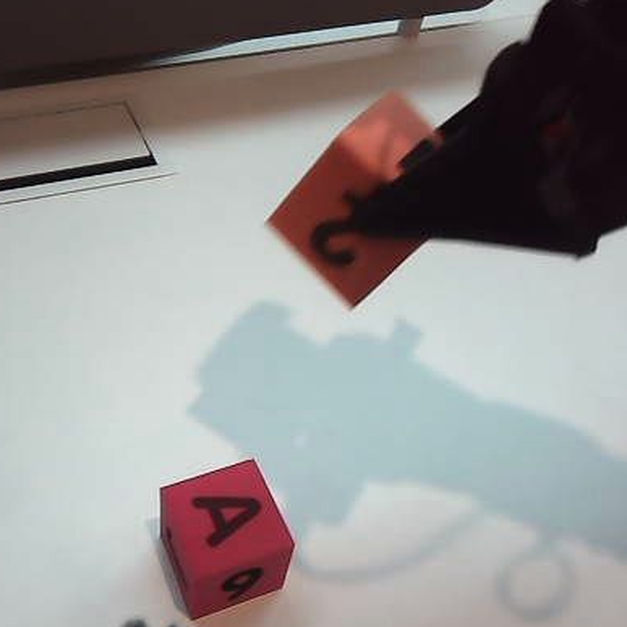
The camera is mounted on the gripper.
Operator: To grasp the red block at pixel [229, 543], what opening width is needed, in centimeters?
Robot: around 6.0 cm
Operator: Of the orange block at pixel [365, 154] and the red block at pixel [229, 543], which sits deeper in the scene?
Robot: the red block
